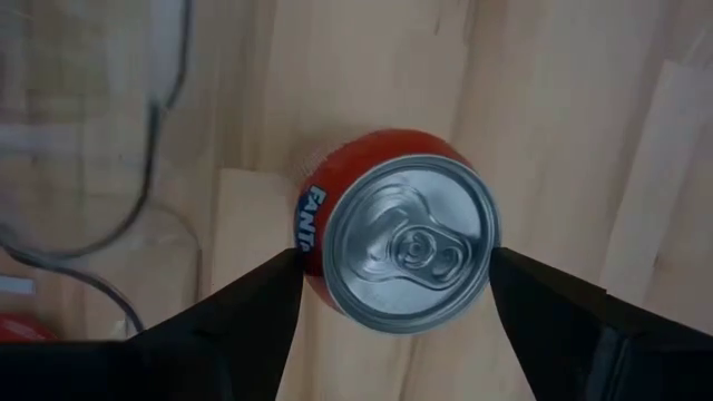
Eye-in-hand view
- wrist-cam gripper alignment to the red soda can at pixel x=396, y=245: Right by 0.000 m / up by 0.009 m
